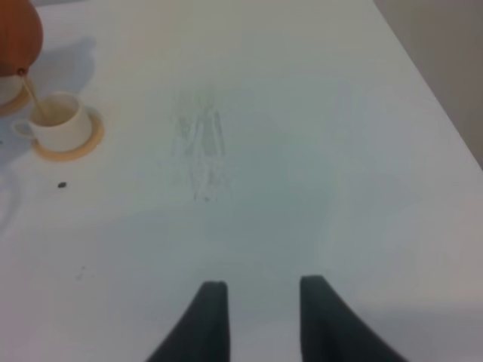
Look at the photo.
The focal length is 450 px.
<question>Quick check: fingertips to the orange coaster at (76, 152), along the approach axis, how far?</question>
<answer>349 mm</answer>
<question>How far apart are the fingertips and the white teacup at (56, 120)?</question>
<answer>425 mm</answer>
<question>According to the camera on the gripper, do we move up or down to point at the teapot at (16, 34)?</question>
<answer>up</answer>
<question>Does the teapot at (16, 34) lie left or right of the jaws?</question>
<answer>left</answer>
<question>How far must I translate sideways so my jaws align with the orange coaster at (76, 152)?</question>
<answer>172 mm left</answer>
